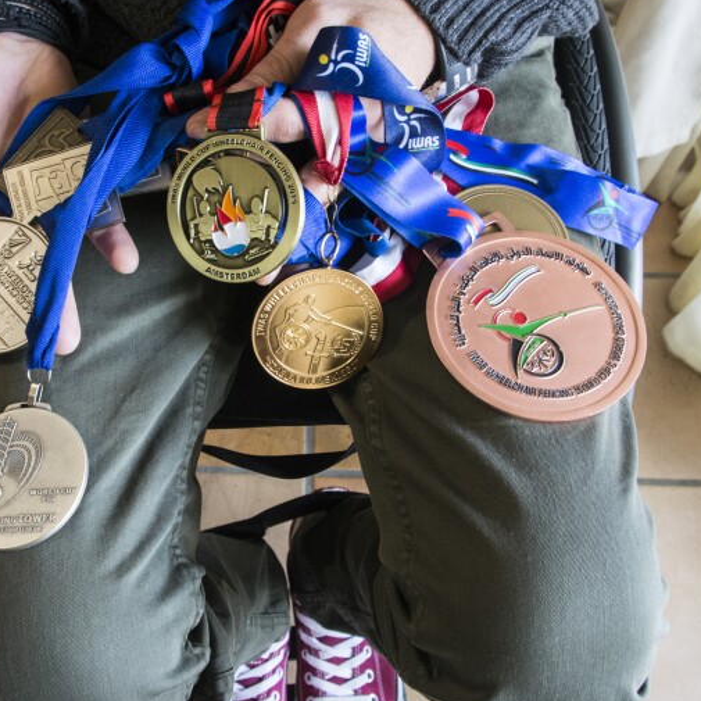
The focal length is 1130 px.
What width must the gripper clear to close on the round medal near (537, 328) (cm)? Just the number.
10.5

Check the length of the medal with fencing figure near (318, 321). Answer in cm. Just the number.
9.9

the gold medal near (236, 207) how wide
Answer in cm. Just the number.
6.8

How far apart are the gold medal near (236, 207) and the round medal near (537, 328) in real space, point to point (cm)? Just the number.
15.3

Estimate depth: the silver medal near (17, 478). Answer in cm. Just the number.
53.3

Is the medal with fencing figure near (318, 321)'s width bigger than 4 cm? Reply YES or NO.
YES

